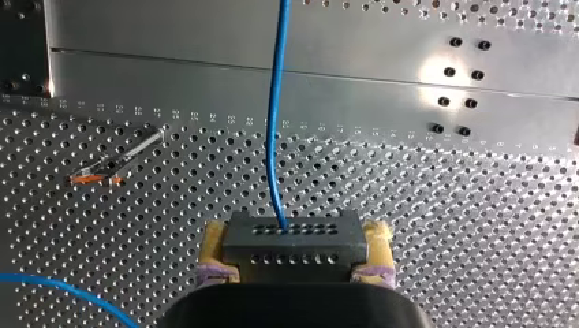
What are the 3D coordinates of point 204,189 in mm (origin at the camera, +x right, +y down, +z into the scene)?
(-101, 16, 474)

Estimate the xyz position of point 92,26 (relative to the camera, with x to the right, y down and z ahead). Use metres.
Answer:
(-0.203, -0.152, 0.421)

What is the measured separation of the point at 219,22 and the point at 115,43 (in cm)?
11.0

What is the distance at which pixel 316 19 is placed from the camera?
0.42 metres

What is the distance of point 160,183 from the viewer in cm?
47.2

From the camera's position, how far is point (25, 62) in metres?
0.43

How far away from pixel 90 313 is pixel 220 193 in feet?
0.77

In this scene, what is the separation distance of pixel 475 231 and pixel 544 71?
19.3 centimetres

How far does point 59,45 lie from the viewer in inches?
16.79

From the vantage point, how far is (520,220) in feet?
1.61

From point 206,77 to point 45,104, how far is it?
0.18 metres

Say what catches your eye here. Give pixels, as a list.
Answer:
- blue cable (272, 123)
- black connector (291, 239)

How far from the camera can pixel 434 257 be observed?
1.656 ft

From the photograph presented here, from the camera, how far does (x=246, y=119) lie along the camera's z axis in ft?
1.48

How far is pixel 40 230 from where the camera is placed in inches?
19.19
